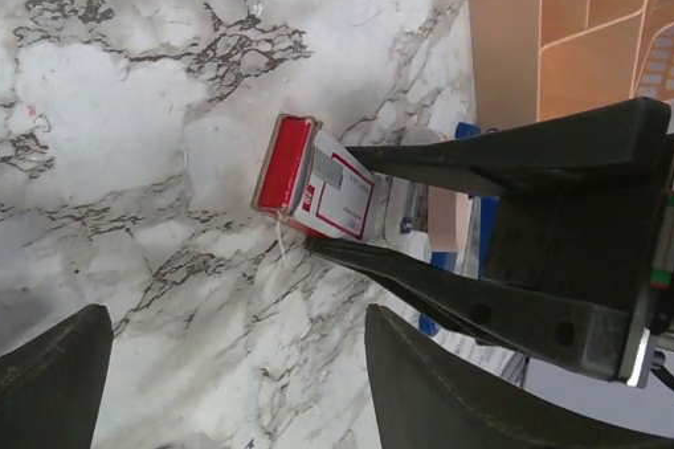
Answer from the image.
Measured along the approach axis, the fingertips are short of the red-and-white box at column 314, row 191 by 0.08 meters.
The left/right displacement of the red-and-white box relative to the tool tip is 0.03 meters right.
